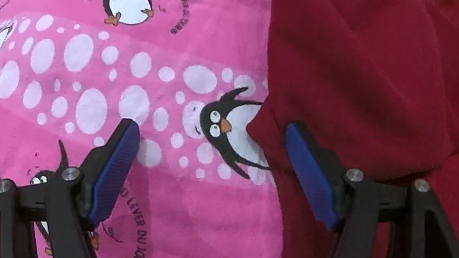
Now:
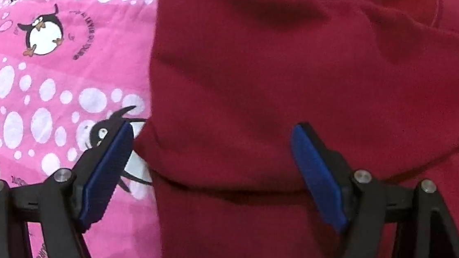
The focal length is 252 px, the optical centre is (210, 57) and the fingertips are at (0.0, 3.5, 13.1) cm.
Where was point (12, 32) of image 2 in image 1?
out of view
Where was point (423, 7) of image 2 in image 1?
out of view
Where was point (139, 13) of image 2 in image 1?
out of view
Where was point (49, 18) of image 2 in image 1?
out of view
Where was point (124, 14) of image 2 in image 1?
out of view
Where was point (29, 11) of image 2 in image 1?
out of view
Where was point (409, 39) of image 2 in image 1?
[458, 44]
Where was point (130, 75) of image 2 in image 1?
[238, 55]
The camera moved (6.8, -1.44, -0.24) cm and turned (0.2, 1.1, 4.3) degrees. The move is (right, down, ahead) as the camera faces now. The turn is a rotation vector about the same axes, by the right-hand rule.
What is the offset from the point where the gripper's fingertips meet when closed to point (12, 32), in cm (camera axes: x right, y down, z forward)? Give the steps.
In image 1: out of view, so can't triangulate
Depth by eye ≈ 16.2 cm
Right of the camera ≈ -16.6 cm
Down from the camera ≈ -2.2 cm
From the fingertips = (right, down, depth) - fingertips = (-16.6, -2.2, 16.2) - (0.0, 3.5, 13.1) = (-16.6, -5.7, 3.1) cm
Would closing now pinch that exact spot? no
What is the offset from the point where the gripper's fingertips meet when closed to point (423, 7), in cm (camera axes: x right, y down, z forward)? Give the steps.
In image 1: out of view, so can't triangulate
Depth by eye ≈ 16.9 cm
Right of the camera ≈ 19.9 cm
Down from the camera ≈ -4.7 cm
From the fingertips = (right, down, depth) - fingertips = (19.9, -4.7, 16.9) - (0.0, 3.5, 13.1) = (19.9, -8.2, 3.8) cm
Would closing now pinch that exact spot? no
